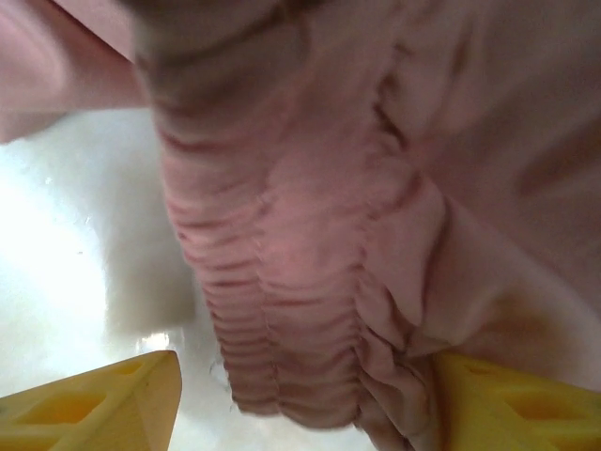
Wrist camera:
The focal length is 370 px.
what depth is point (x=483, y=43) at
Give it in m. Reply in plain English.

The camera is separated from point (x=483, y=43) by 0.085 meters.

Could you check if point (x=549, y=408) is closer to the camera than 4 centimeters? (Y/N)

N

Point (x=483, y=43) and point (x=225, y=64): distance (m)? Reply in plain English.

From point (x=483, y=43) to point (x=225, y=64) it is 0.059 meters.

